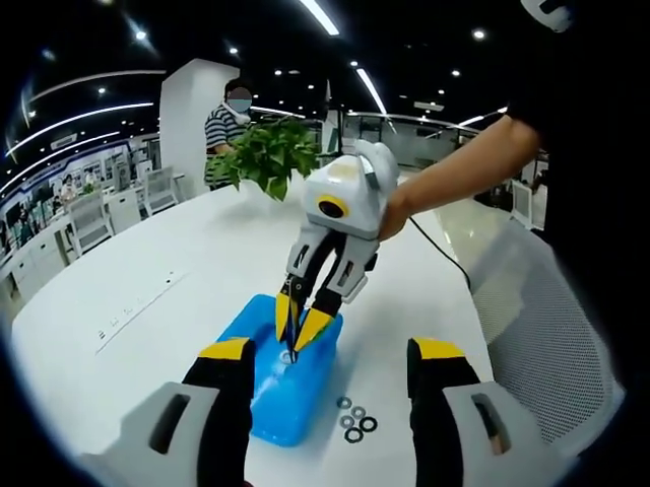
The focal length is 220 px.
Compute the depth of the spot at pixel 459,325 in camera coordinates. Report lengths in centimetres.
28.2 cm
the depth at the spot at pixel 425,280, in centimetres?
39.5 cm
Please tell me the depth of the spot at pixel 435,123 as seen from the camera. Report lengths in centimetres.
474.6 cm
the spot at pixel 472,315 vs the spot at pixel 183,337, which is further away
the spot at pixel 472,315
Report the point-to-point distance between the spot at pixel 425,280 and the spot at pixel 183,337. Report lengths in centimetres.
44.1 cm
